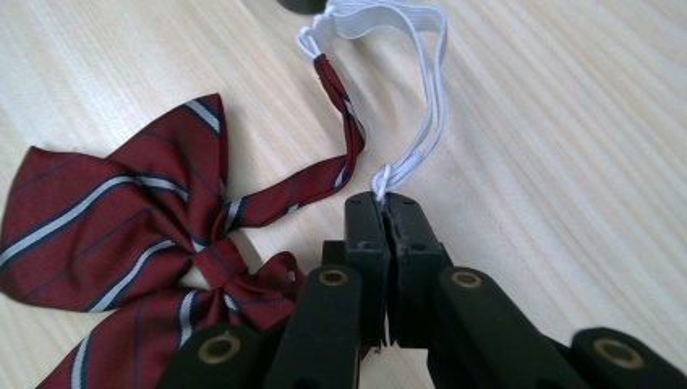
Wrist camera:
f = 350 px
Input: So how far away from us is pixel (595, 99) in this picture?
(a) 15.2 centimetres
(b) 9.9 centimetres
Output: a
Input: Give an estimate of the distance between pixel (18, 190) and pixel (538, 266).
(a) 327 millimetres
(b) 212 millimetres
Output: b
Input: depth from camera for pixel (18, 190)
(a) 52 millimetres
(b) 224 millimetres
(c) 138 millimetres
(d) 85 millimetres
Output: c
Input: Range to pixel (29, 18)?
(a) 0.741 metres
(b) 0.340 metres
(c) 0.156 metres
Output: c
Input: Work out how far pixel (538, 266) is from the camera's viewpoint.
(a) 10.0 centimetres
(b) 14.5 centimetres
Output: b
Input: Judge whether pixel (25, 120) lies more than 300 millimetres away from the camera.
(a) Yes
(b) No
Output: b
